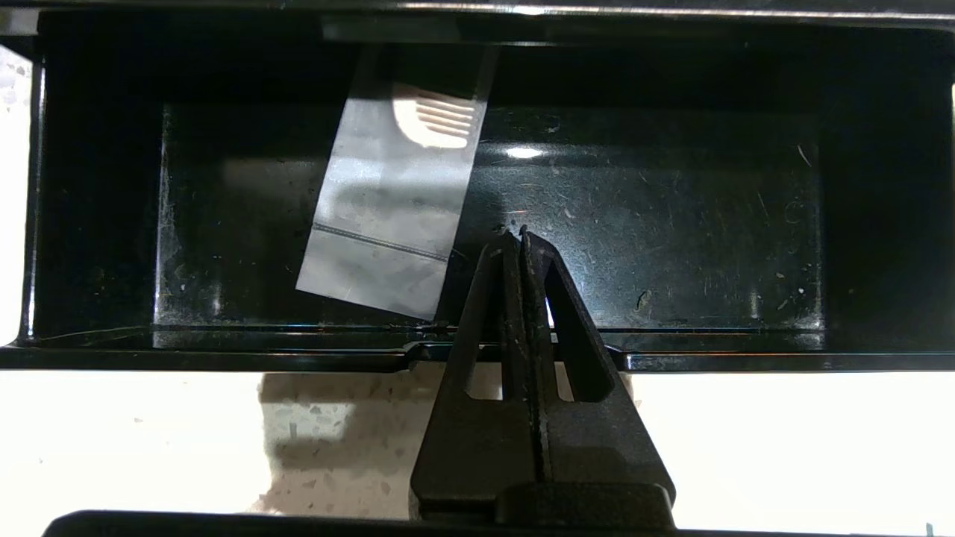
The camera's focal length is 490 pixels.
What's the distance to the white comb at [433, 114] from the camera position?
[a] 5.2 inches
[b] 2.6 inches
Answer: a
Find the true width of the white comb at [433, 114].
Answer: 0.6 inches
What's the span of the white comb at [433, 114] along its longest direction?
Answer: 0.9 inches
